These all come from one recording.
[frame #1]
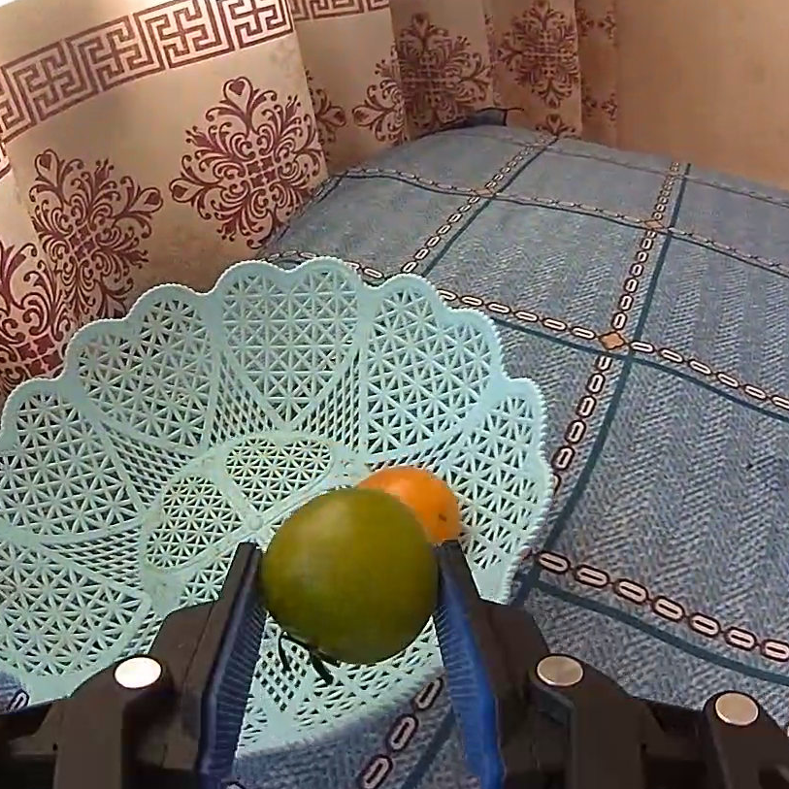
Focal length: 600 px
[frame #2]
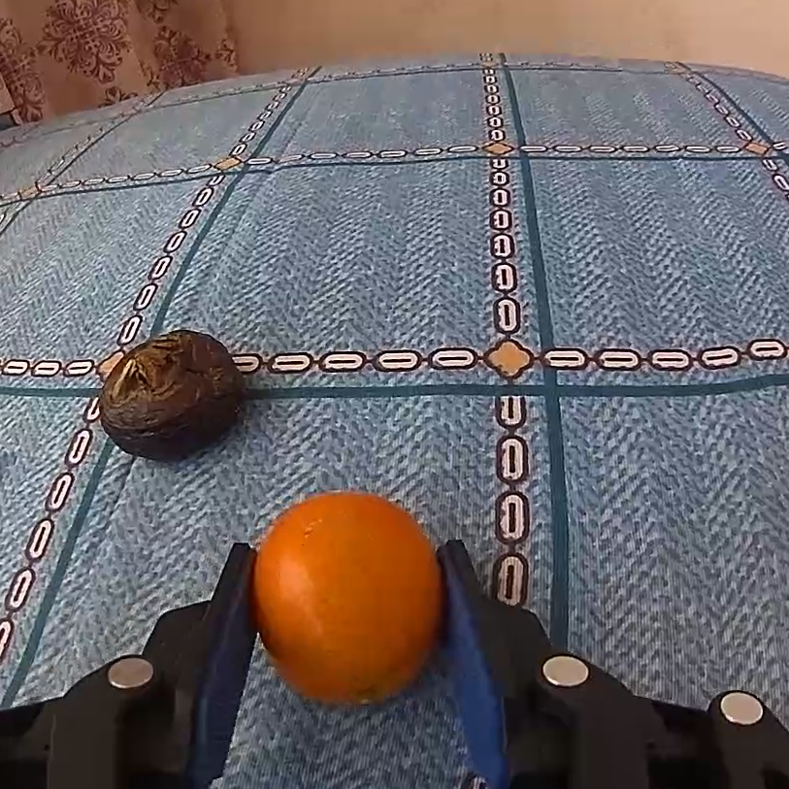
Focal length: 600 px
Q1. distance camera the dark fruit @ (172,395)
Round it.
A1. 6 inches.

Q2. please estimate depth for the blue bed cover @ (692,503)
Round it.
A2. 5 inches.

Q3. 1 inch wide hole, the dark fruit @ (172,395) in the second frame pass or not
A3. Nope.

